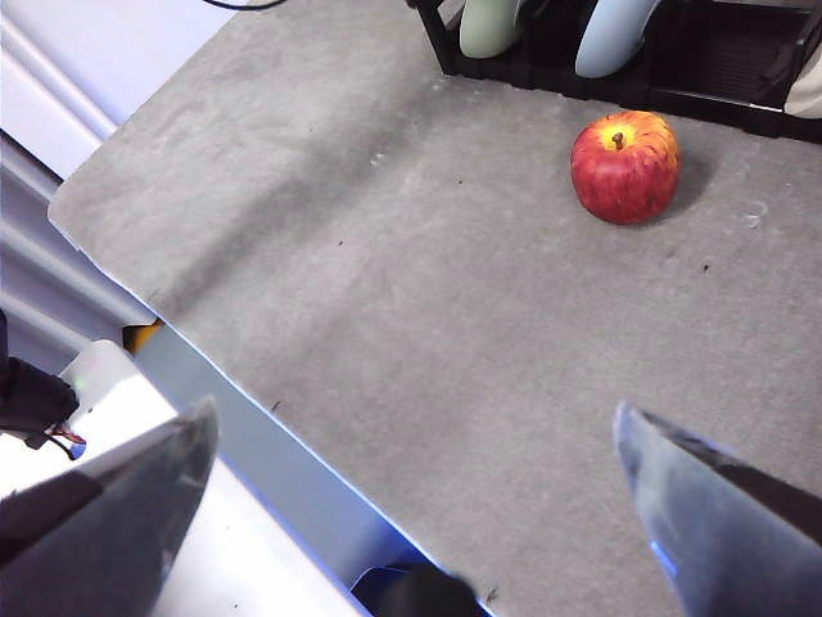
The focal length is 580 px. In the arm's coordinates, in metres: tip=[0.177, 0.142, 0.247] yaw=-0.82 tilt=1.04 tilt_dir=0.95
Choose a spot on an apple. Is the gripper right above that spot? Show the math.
Apple: at (626, 166)
Going straight down, the gripper lands at: (556, 602)
Error right in the picture ≈ 0.087 m
Error up in the picture ≈ 0.239 m
Picture right, in the arm's axes = (cos(yaw), sin(yaw)) = (cos(-0.82), sin(-0.82)) = (0.682, -0.731)
Picture up, in the arm's axes = (-sin(yaw), cos(yaw)) = (0.731, 0.682)
Move = error right · picture right + error up · picture up = 0.087 · (0.682, -0.731) + 0.239 · (0.731, 0.682) = (0.234, 0.099) m
New position = tip + move = (0.177, 0.142) + (0.234, 0.099) = (0.411, 0.241) m
Distance to move = √(0.234² + 0.099²) = 0.254 m
Lined up (within 0.02 m)? 0.254 ≥ 0.02, so no
